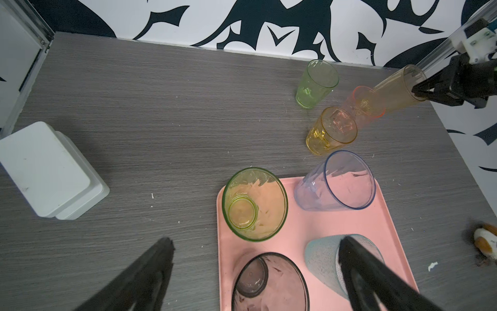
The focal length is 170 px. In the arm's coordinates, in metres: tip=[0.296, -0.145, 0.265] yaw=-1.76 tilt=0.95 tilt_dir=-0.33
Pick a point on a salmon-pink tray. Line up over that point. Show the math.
Salmon-pink tray: at (306, 226)
Spot straight below the gripper: (225, 245)
Gap right in the picture ≈ 0.161 m
Gap up in the picture ≈ 0.032 m
Picture right, in the arm's axes = (cos(yaw), sin(yaw)) = (cos(-1.76), sin(-1.76)) = (-0.188, -0.982)
Picture up, in the arm's axes = (-sin(yaw), cos(yaw)) = (0.982, -0.188)
Move = gap right * picture right + gap up * picture up = 0.161 * (-0.188, -0.982) + 0.032 * (0.982, -0.188) = (0.001, -0.164) m
New position = tip + move = (0.296, -0.145) + (0.001, -0.164) = (0.297, -0.309) m
Length of the move = sqrt(0.001^2 + (-0.164)^2) = 0.164 m
Lined up already (within 0.02 m)? 0.164 >= 0.02, so no
